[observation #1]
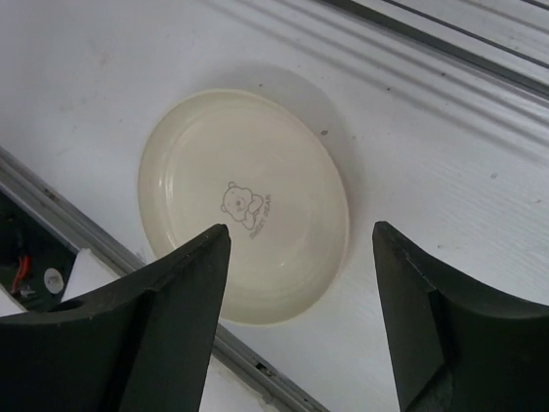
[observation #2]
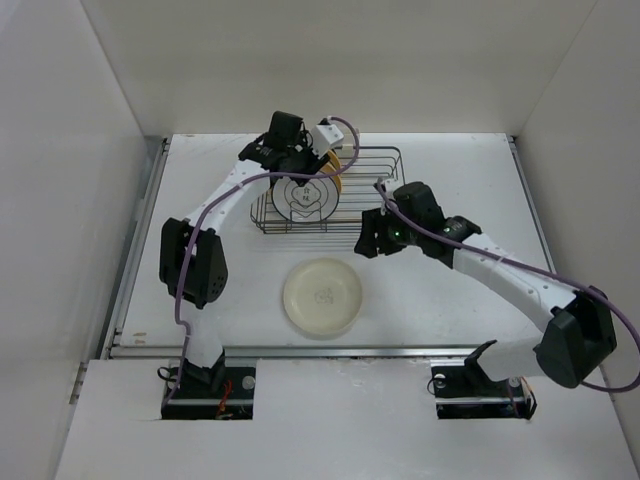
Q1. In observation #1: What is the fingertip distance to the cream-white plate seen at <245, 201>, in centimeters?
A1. around 18.4 cm

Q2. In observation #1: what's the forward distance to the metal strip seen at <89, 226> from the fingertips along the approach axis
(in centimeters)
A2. around 14.7 cm

